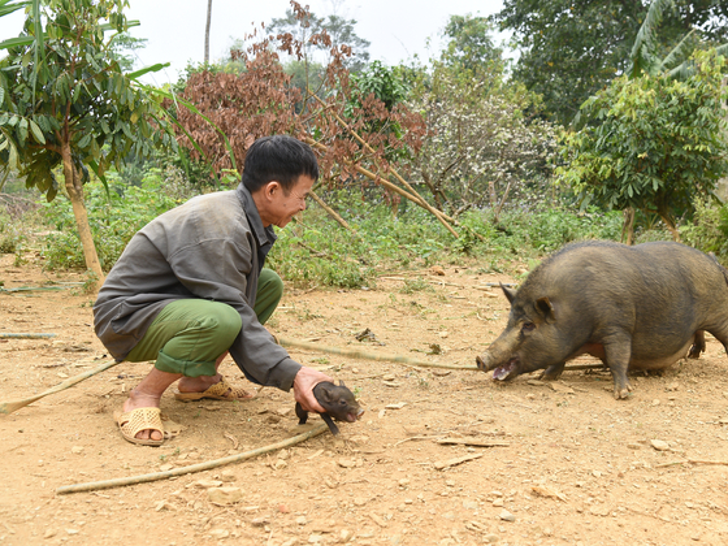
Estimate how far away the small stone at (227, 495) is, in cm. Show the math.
Edge pixels: (207, 494), (243, 492)
Actual size ≈ 14.0 cm
Size in pixels = √((243 - 207)² + (494 - 492)²) = 36 px
Focal length ≈ 640 px
Distance = focal length · actual size / size in pixels = 640 · 14.0 / 36 = 248.9 cm
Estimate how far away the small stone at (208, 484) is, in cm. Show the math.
Edge pixels: (191, 483), (222, 484)
Actual size ≈ 12.7 cm
Size in pixels = √((222 - 191)² + (484 - 483)²) = 31 px
Distance = focal length · actual size / size in pixels = 640 · 12.7 / 31 = 262.2 cm
